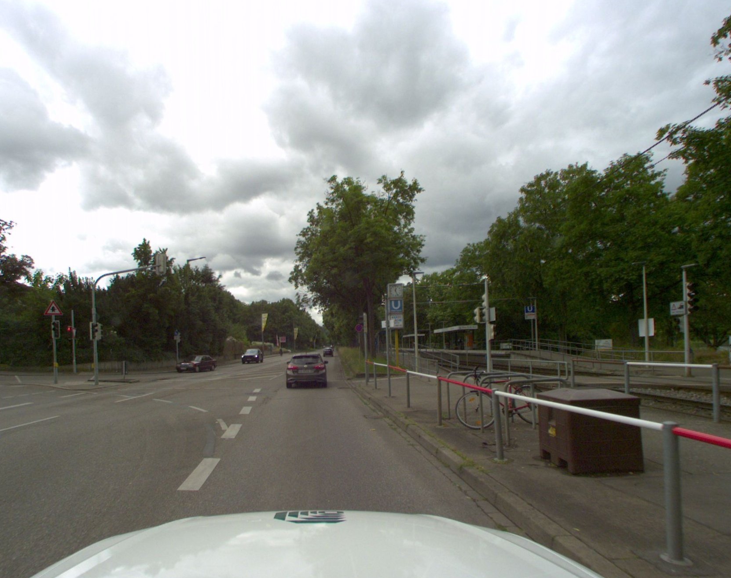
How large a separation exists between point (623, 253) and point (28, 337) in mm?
37693

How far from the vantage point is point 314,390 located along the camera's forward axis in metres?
16.4

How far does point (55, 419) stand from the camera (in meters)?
9.39

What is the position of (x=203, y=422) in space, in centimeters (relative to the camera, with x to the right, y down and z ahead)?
(-364, 292, 885)

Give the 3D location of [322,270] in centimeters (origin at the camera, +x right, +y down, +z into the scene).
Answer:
(-255, -98, 2391)

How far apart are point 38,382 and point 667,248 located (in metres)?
34.2

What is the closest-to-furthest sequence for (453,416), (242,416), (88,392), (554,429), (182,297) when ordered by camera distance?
(554,429) < (453,416) < (242,416) < (88,392) < (182,297)

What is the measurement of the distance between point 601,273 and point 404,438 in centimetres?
2485

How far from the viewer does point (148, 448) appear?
20.6 feet

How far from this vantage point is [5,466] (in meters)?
5.05

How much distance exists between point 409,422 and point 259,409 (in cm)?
465

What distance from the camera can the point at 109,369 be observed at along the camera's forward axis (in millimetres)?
28969

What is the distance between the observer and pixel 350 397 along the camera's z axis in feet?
47.0

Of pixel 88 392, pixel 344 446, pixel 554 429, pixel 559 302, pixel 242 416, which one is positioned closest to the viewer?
pixel 554 429

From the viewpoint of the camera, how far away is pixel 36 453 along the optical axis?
5.85 meters

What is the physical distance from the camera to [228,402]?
12523 mm

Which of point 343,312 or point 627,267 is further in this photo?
point 343,312

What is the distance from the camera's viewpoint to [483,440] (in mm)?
6369

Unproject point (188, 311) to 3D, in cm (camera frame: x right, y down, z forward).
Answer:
(-1793, 209, 4088)

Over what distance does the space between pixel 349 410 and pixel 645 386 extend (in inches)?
395

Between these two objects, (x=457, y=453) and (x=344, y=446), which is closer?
(x=457, y=453)

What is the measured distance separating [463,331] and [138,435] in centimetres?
4888

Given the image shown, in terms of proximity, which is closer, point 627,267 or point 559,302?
point 627,267
